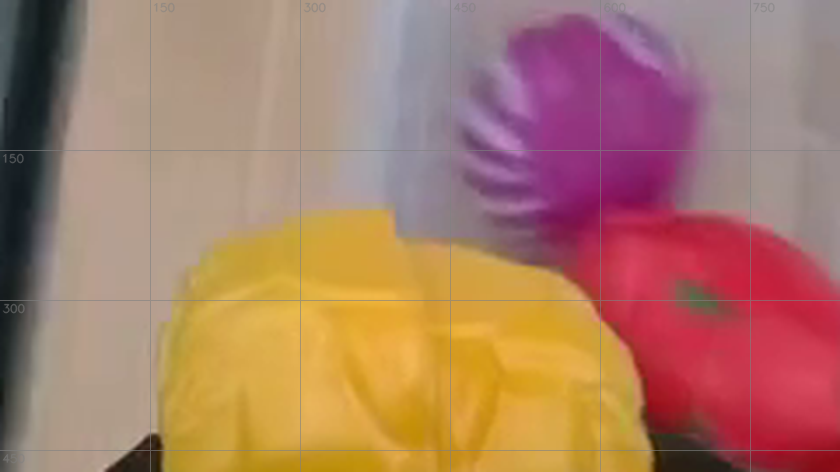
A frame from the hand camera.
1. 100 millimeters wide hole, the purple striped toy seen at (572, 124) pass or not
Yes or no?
Yes.
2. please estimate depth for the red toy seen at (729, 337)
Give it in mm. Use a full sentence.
The distance from the camera to the red toy seen at (729, 337) is 217 millimeters.
